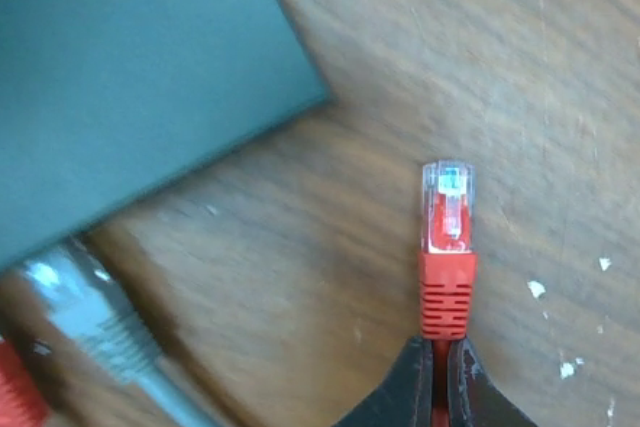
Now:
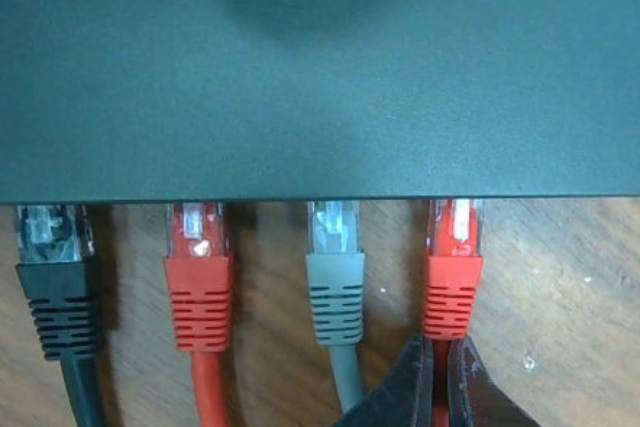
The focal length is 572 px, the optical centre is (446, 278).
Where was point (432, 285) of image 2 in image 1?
moved
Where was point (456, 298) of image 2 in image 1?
moved
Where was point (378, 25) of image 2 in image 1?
out of view
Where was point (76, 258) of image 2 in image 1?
out of view
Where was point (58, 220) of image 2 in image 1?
out of view
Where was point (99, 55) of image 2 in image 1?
out of view
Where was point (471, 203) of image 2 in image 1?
moved
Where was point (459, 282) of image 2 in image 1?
moved
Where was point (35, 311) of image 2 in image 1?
out of view
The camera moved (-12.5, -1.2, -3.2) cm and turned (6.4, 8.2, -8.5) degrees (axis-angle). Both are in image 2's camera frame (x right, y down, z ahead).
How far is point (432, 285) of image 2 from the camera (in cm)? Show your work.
Same point in image 1: it moved, so can't triangulate
Depth ≈ 13.5 cm
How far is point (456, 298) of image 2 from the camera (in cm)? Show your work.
Same point in image 1: it moved, so can't triangulate
Depth ≈ 13.7 cm
